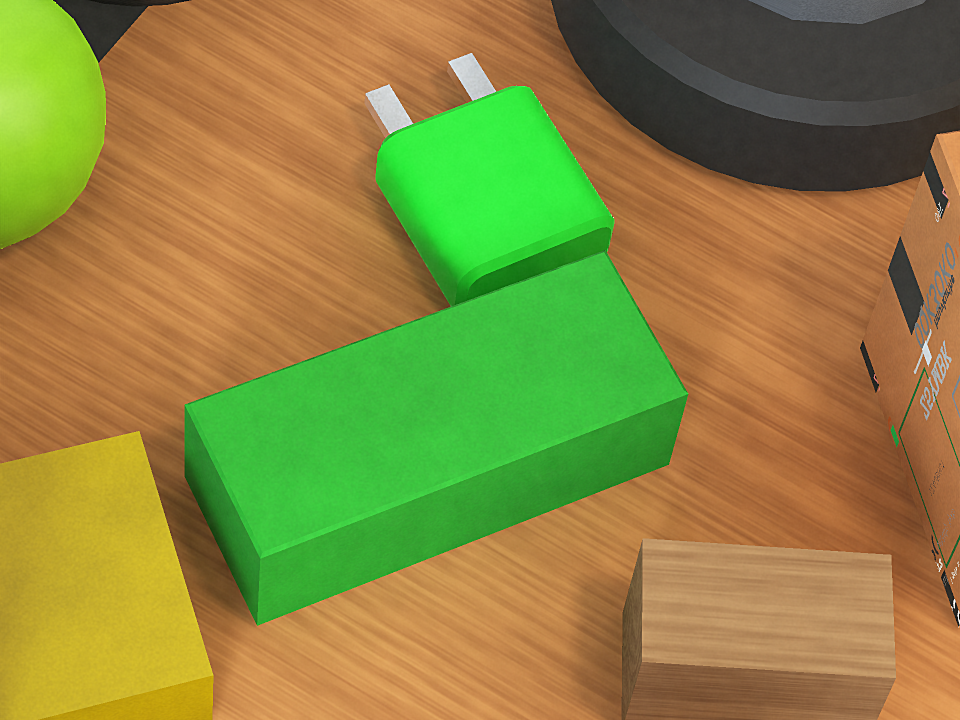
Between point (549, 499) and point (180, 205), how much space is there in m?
0.115

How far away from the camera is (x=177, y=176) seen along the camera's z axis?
0.742 metres

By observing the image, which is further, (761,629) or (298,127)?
(298,127)

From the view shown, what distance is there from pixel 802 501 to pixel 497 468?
0.079m

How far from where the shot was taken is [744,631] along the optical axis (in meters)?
0.654

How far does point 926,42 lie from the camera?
0.736m

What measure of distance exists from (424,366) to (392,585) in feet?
0.162

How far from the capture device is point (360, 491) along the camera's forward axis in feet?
2.184

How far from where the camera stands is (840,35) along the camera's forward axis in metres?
0.735

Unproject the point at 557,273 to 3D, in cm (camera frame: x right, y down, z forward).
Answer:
(1.7, -1.9, 69.7)

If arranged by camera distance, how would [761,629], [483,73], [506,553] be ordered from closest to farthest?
[761,629] → [506,553] → [483,73]

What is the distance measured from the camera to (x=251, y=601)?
68.0 centimetres

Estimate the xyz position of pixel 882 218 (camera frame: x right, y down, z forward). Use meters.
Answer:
(0.095, -0.034, 0.753)

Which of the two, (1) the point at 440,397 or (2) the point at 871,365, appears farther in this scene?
(2) the point at 871,365

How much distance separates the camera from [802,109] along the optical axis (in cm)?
72.6

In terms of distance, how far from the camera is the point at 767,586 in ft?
2.166
